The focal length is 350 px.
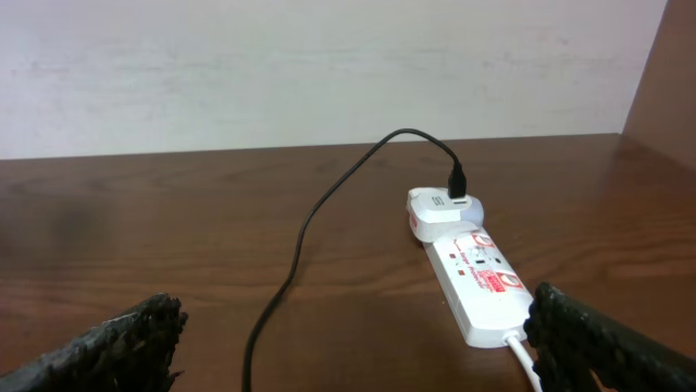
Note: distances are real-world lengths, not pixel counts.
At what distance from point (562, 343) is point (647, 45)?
722 mm

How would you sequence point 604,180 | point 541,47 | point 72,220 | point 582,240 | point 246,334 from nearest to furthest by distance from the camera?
point 246,334
point 582,240
point 72,220
point 604,180
point 541,47

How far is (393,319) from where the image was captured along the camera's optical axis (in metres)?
0.293

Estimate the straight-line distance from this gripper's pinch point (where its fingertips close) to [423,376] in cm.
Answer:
18.9

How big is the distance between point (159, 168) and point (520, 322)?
1.732 ft

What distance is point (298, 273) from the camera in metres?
0.344

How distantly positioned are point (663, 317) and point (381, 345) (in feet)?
0.779

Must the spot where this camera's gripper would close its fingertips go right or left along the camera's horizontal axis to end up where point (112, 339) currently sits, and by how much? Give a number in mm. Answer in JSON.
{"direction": "left", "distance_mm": 47}

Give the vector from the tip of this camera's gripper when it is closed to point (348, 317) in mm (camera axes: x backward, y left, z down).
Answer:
(-201, -3, 68)

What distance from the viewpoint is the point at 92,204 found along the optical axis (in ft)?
1.518

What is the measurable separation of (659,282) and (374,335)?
273mm

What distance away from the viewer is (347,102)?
0.586 m

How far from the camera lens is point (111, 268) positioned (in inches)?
13.94

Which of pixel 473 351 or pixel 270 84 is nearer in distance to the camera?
pixel 473 351

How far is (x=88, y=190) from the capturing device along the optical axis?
49.5 centimetres

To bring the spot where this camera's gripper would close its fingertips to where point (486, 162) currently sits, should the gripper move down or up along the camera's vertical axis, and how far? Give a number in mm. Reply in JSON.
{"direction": "up", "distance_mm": 84}

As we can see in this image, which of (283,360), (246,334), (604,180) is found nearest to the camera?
(283,360)

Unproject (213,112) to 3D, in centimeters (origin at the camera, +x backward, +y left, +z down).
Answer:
(-57.5, 21.4, -13.3)

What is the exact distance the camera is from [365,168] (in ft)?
1.758

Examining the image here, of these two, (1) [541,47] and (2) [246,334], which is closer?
(2) [246,334]

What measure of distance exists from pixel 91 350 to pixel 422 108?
1.941 feet

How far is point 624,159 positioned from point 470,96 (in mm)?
257

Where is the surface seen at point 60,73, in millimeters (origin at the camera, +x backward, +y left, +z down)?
(-526, 428, -182)

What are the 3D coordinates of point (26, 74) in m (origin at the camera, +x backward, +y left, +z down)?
(-0.523, 0.476, -0.179)

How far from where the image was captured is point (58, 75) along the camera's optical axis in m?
0.527

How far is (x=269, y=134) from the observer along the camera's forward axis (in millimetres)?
602
